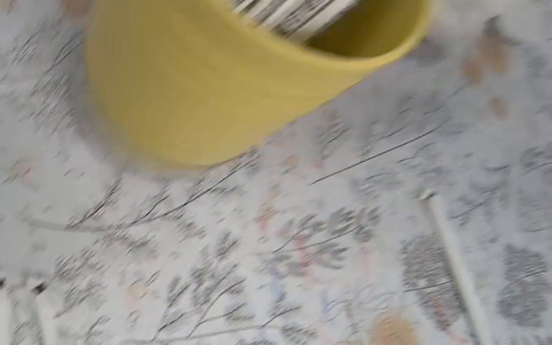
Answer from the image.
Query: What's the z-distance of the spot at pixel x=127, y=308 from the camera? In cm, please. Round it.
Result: I'd estimate 24 cm.
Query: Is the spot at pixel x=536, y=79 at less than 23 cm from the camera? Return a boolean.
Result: False
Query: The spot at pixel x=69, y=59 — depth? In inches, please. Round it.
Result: It's roughly 10 in from the lens.
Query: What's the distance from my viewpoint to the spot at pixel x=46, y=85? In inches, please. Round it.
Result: It's 10 in away.
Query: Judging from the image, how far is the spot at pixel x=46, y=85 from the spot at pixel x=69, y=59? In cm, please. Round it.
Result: Looks like 2 cm.
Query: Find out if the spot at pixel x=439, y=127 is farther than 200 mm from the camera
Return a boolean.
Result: True
